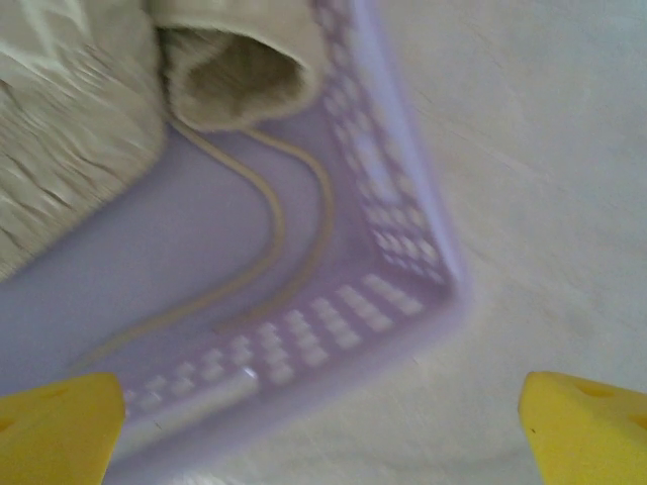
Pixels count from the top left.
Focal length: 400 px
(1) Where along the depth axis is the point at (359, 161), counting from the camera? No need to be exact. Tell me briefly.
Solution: 201 mm from the camera.
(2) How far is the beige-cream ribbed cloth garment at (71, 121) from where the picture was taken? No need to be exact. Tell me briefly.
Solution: Estimated at 139 mm.
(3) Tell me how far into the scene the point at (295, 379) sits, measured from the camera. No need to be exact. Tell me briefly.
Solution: Around 152 mm.
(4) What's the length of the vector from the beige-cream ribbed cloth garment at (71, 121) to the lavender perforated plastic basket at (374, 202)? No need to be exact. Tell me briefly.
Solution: Best guess: 138 mm.
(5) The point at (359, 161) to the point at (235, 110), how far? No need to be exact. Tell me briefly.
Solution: About 66 mm apart.
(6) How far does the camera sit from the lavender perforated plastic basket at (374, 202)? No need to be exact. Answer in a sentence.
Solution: It's roughly 209 mm from the lens.
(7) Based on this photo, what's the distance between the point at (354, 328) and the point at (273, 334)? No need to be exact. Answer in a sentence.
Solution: I'd say 46 mm.
